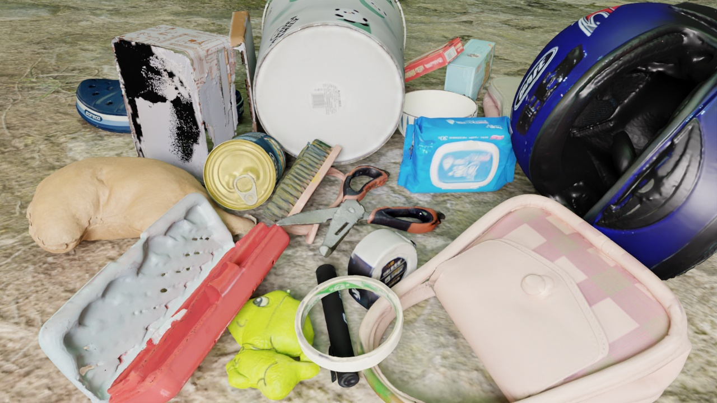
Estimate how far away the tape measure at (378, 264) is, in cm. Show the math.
Endpoints: (349, 294), (413, 241)
True size: about 7.7 cm
Size in the image = sqrt((413 - 349)^2 + (294 - 241)^2) = 83 px
Focal length: about 510 px
Depth = focal length * true size / size in the image = 510 * 7.7 / 83 = 47.3 cm
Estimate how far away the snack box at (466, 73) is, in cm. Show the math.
Endpoints: (479, 40), (460, 94)
True size: about 10.4 cm
Size in the image = sqrt((479 - 460)^2 + (94 - 40)^2) = 57 px
Depth = focal length * true size / size in the image = 510 * 10.4 / 57 = 93.1 cm
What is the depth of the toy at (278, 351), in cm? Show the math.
Endpoints: (274, 290), (273, 400)
True size: about 9.0 cm
Size in the image = sqrt((274 - 273)^2 + (400 - 290)^2) = 110 px
Depth = focal length * true size / size in the image = 510 * 9.0 / 110 = 41.7 cm
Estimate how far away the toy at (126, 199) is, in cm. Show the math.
Endpoints: (33, 240), (250, 219)
True size: about 23.6 cm
Size in the image = sqrt((250 - 33)^2 + (240 - 219)^2) = 218 px
Depth = focal length * true size / size in the image = 510 * 23.6 / 218 = 55.2 cm
